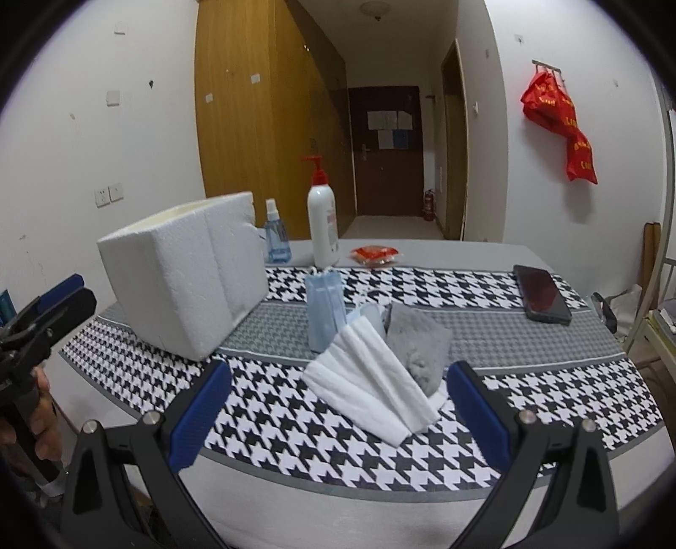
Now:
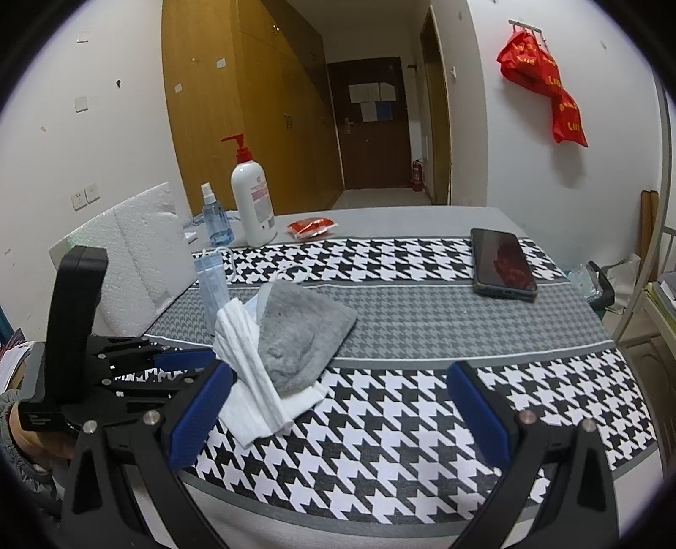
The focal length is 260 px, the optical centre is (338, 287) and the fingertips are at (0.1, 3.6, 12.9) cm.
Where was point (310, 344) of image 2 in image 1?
[430, 357]
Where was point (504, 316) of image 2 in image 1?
[551, 336]
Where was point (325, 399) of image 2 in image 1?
[448, 401]
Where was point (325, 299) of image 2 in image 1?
[432, 321]
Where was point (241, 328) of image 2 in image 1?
[379, 343]
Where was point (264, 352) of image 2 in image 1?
[408, 363]
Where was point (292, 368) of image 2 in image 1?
[430, 376]
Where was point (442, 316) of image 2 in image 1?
[510, 336]
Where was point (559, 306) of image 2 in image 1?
[586, 328]
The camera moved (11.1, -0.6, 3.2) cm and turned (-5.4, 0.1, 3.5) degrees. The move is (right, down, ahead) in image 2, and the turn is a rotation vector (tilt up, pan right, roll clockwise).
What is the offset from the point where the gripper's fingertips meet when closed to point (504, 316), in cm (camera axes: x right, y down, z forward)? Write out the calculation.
Match in image 1: (551, 336)
Lens distortion: too large to triangulate
Depth ≈ 21.5 cm
Right of the camera ≈ 16.2 cm
Down from the camera ≈ 2.9 cm
From the fingertips = (right, down, depth) - fingertips = (16.2, 2.9, 21.5) - (0.1, 3.6, 12.9) = (16.1, -0.7, 8.6) cm
Would the fingertips close on that exact spot? no
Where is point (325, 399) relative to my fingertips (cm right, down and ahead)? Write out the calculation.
Match in image 1: (448, 401)
Lens distortion: too large to triangulate
Depth ≈ 17.7 cm
Right of the camera ≈ -0.9 cm
Down from the camera ≈ 8.2 cm
From the fingertips = (right, down, depth) - fingertips = (-0.9, 8.2, 17.7) - (0.1, 3.6, 12.9) = (-1.0, 4.6, 4.8) cm
Would the fingertips close on that exact spot? no
